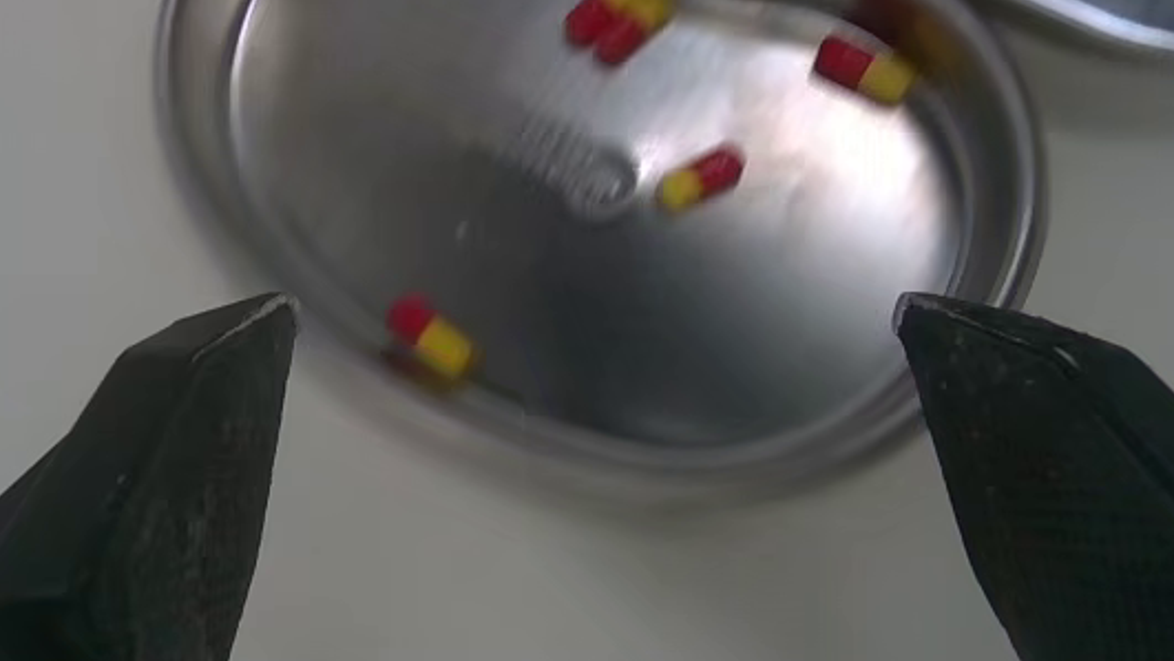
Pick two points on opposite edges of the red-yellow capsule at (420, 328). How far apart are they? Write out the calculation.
Actual span ≈ 2.2 cm
Endpoints: (394, 304), (467, 372)
Apparent span = √((467 - 394)² + (372 - 304)²) = 100 px
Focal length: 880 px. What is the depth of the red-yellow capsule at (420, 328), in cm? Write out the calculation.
Depth = focal length × actual span / apparent span = 880 × 2.2 / 100 = 19.4 cm
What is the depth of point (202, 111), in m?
0.205
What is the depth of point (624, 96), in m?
0.190
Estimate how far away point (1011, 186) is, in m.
0.150
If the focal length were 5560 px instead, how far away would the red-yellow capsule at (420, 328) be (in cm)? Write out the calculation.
Depth = focal length × actual span / apparent span = 5560 × 2.2 / 100 = 122.3 cm
